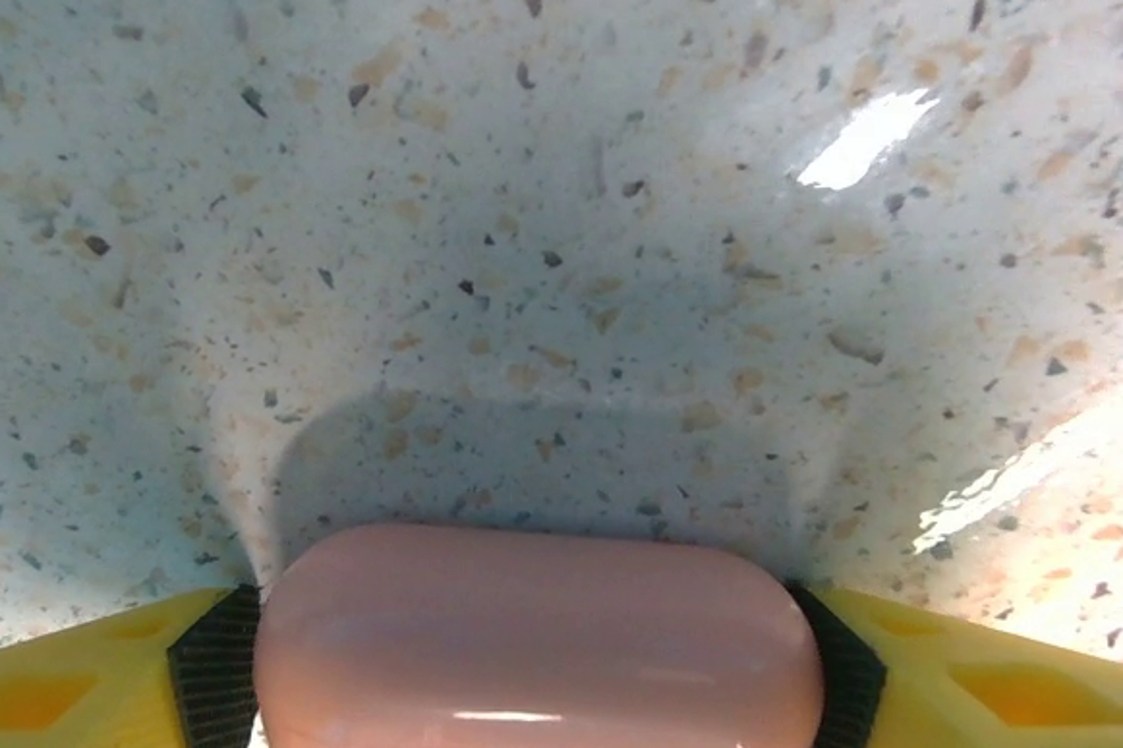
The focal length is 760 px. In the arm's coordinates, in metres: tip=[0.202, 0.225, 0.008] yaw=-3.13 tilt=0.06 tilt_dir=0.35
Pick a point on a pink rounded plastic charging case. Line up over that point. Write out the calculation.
Pink rounded plastic charging case: at (538, 658)
Where the gripper would land: (518, 627)
Offset right in the picture ≈ 0.002 m
Offset up in the picture ≈ 0.015 m, after correcting for the viewing angle (in raw pixels, the point is below the landing spot)
Picture right, in the arm's axes = (cos(yaw), sin(yaw)) = (cos(-3.13), sin(-3.13)) = (-1.000, -0.012)
Picture up, in the arm's axes = (-sin(yaw), cos(yaw)) = (0.012, -1.000)
Move = offset right * picture right + offset up * picture up = 0.002 * (-1.000, -0.012) + 0.015 * (0.012, -1.000) = (-0.002, -0.015) m
Target = tip + move = (0.202, 0.225) + (-0.002, -0.015) = (0.200, 0.210) m
Length of the move = sqrt((-0.002)^2 + (-0.015)^2) = 0.015 m
Lined up before moving (within 0.02 m)? 0.015 < 0.02, so yes
